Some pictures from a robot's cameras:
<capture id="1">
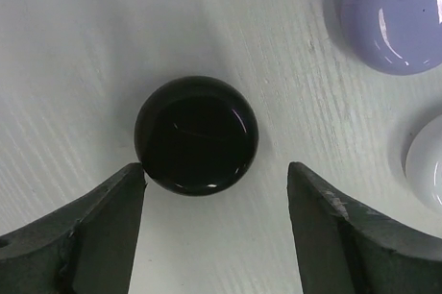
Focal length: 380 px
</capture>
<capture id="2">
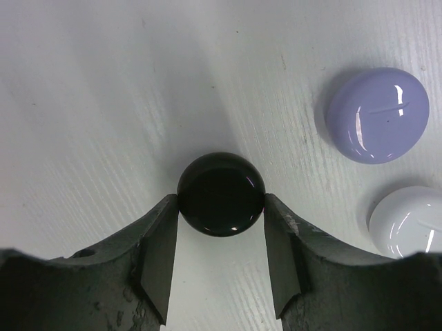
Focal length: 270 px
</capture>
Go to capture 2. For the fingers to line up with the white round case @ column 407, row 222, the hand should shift 4.1 inches to the right.
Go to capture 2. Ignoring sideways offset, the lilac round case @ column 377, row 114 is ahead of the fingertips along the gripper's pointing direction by 0.8 inches.
